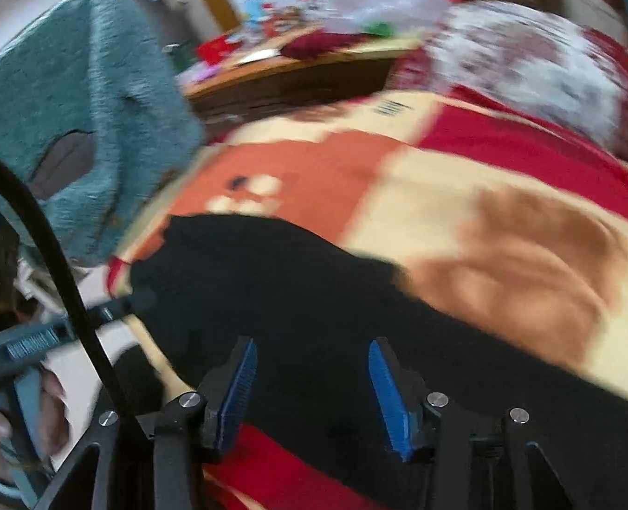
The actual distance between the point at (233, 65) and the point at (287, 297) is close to 1.23 metres.
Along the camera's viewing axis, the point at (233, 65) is 1.02 metres out.
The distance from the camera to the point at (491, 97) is 0.31 metres.
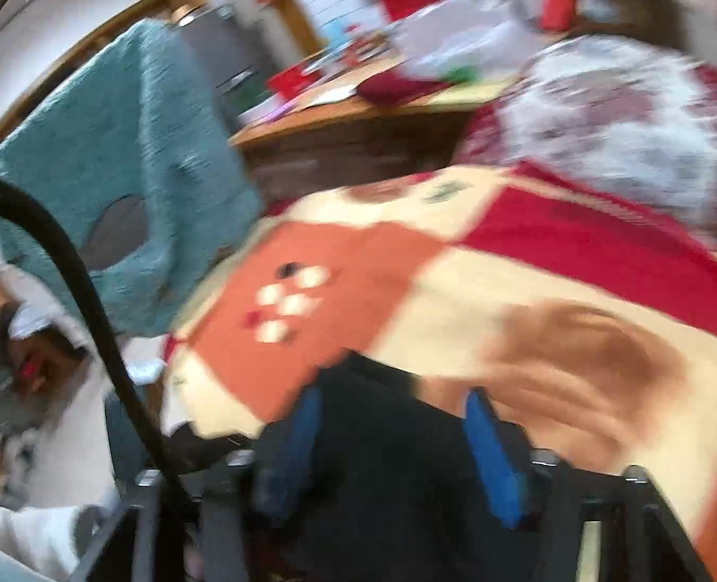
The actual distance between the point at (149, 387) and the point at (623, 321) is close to 0.35 metres.
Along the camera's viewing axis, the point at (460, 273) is 0.29 metres out.
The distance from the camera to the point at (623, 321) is 0.19 metres.
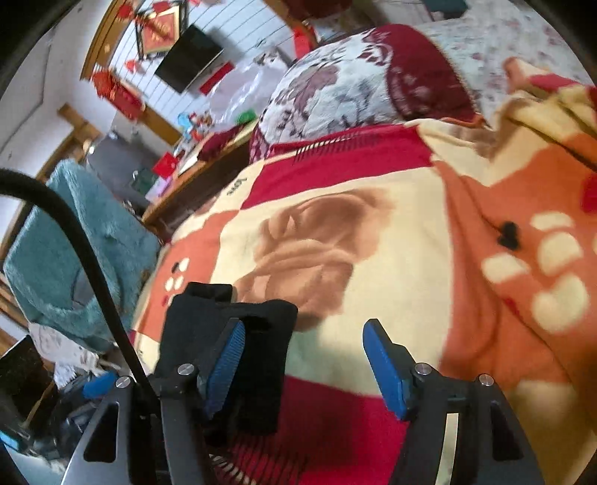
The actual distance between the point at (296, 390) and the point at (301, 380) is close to 0.01 metres.
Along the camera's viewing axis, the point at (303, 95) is 0.38 metres out.
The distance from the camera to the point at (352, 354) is 0.17 metres.
